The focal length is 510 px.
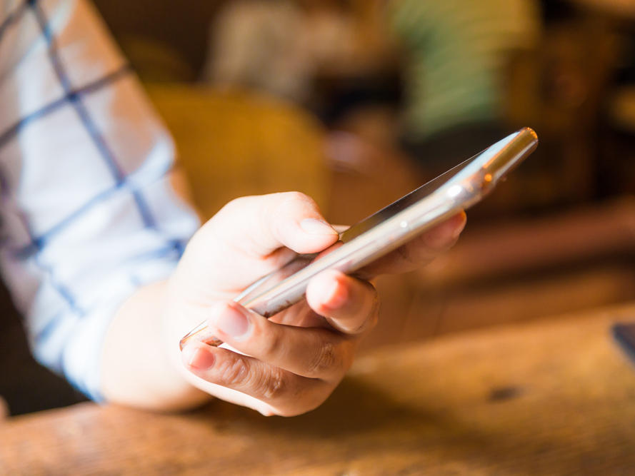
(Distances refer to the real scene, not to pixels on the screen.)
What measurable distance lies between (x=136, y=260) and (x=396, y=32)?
1391mm

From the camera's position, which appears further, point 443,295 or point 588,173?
point 588,173

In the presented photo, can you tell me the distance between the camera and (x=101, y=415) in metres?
0.26

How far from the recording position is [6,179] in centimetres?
34

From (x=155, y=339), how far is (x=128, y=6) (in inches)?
102

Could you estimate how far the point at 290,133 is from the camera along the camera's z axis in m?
0.73

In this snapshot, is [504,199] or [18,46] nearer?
[18,46]

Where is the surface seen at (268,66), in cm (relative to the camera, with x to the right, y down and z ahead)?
(-21, -72, 212)

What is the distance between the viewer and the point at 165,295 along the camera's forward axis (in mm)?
237

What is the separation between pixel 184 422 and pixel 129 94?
23 centimetres

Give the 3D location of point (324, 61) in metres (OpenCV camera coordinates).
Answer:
(0.03, -0.72, 2.04)

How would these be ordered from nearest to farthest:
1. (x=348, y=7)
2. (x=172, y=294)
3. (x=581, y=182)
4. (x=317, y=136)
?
1. (x=172, y=294)
2. (x=317, y=136)
3. (x=581, y=182)
4. (x=348, y=7)

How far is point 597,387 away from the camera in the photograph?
0.28 m

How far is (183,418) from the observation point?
0.26 metres

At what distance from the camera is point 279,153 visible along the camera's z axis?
697 mm

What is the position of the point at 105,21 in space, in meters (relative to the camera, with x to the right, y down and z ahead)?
(-0.98, -1.00, 2.33)

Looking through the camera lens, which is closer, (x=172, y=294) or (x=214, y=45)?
(x=172, y=294)

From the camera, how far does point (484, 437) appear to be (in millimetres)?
243

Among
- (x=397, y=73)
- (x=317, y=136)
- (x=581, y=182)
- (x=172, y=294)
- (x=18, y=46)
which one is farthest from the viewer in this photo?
(x=397, y=73)

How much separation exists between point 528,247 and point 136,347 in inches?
20.1

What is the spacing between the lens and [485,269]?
615 mm

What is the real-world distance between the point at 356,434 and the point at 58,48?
303mm

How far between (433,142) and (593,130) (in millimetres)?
381
